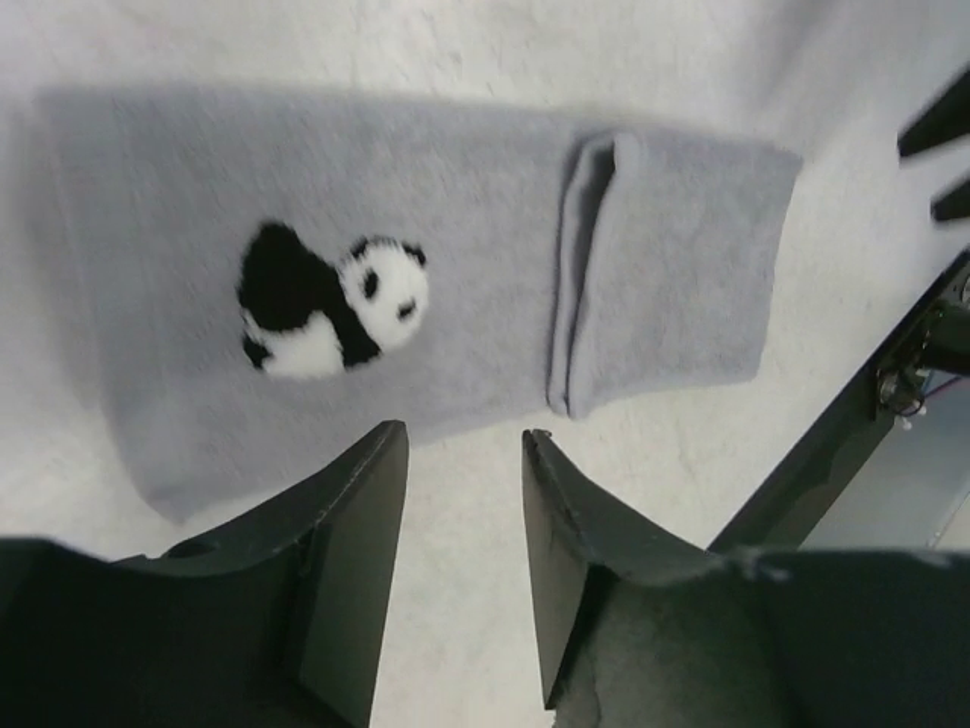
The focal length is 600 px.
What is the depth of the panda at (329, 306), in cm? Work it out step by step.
Actual span ≈ 6.8 cm
Edge pixels: (237, 293), (423, 320)
Span in pixels = √((423 - 237)² + (320 - 293)²) = 188 px
Distance from the camera = focal length · actual span / span in pixels = 600 · 6.8 / 188 = 21.7 cm
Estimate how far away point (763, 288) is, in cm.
37.2
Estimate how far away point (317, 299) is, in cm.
20.1
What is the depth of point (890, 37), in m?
0.372
